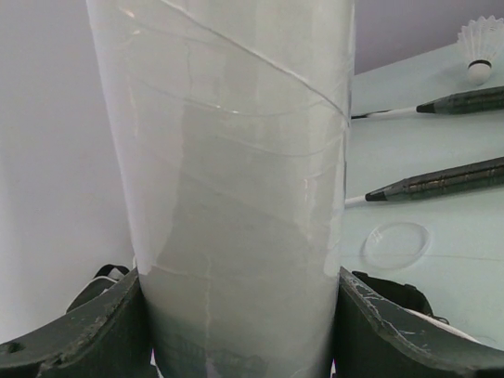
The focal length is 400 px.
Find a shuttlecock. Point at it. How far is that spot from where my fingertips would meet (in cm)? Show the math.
Where the fingertips would meet: pixel (246, 271), depth: about 14.9 cm
Shuttlecock: pixel (484, 36), depth: about 50.3 cm
Ahead = object depth - fingertip depth = 50.3 - 14.9 = 35.4 cm
Right of the fingertips: about 29.6 cm
Down from the fingertips: about -25.6 cm
Total distance = sqrt(ahead^2 + right^2 + down^2) = sqrt(35.4^2 + 29.6^2 + (-25.6)^2) = 52.8 cm
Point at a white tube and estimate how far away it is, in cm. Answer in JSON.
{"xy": [226, 70], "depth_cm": 7.5}
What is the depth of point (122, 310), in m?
0.099
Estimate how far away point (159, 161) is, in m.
0.085
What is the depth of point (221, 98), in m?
0.077
